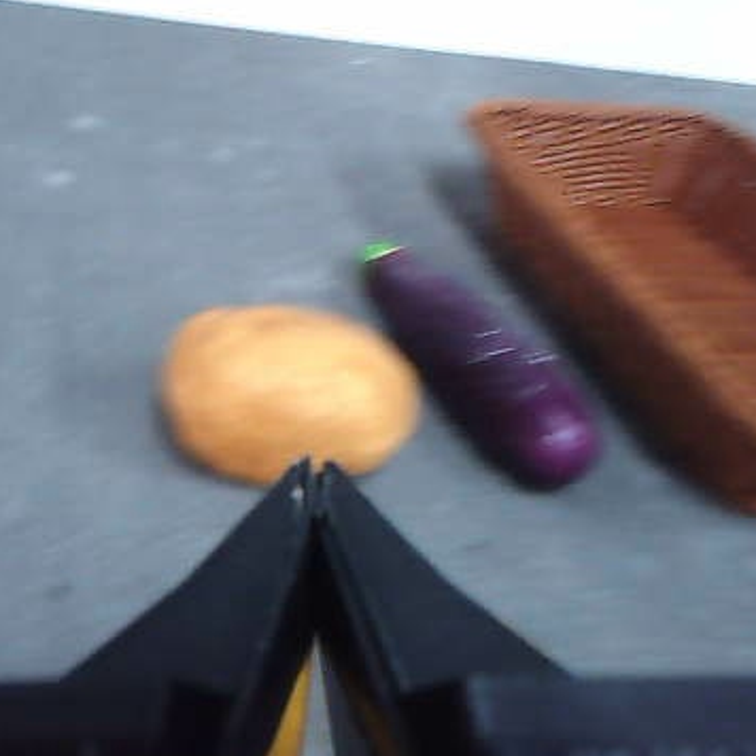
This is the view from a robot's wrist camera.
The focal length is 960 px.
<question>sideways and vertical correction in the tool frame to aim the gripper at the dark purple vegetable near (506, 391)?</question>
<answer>2.9 in right / 3.5 in down</answer>
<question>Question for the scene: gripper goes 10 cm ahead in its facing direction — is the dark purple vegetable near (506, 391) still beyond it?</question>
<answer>Yes</answer>
